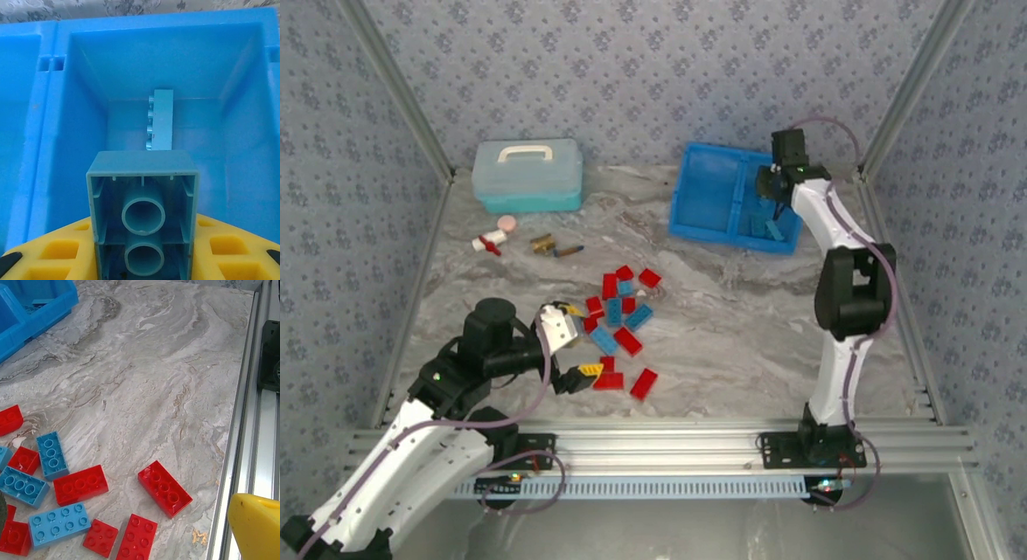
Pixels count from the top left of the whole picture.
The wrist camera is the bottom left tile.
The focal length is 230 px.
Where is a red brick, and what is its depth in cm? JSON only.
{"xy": [165, 488], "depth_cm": 27.6}
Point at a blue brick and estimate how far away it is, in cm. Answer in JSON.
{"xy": [59, 524], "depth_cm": 25.1}
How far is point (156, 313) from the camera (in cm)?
53.5
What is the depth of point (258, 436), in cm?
33.4
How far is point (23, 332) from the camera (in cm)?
45.7
